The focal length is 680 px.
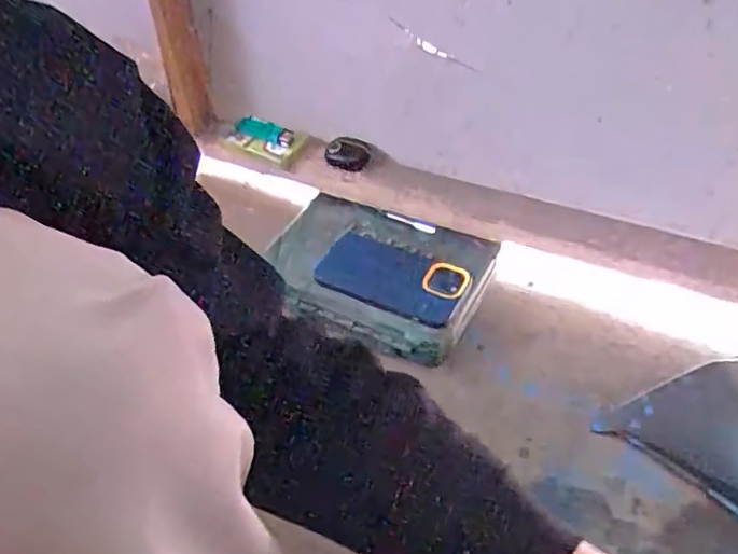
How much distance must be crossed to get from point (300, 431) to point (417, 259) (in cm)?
45.2

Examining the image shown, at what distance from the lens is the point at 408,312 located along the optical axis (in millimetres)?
731

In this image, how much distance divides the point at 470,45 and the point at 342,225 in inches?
10.75

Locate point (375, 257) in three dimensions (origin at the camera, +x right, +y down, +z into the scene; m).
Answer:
(0.008, -0.023, 0.794)

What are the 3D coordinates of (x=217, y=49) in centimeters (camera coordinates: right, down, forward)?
(-18.2, -27.4, 81.8)

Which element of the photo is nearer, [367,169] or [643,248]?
[643,248]

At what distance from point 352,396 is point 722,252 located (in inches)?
20.39

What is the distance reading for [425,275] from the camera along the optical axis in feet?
2.521

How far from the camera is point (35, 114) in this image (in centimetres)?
25.7

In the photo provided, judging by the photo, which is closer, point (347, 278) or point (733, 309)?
point (733, 309)

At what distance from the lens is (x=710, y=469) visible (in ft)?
2.061

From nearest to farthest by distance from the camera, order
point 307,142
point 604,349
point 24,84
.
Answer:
point 24,84, point 604,349, point 307,142

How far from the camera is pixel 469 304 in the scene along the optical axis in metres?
0.737

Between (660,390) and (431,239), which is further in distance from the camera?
(431,239)

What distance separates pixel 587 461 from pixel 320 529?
1.304 ft

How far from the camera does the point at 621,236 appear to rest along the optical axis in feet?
2.397

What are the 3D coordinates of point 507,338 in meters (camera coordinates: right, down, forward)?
(0.159, 0.071, 0.765)

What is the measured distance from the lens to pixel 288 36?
87.5 centimetres

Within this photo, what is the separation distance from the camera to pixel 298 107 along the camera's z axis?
0.965m

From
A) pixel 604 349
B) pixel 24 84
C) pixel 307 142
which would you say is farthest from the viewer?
pixel 307 142

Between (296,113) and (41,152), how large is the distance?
0.738 meters

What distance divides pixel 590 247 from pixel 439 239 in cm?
17.3

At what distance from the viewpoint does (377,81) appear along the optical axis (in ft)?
2.719
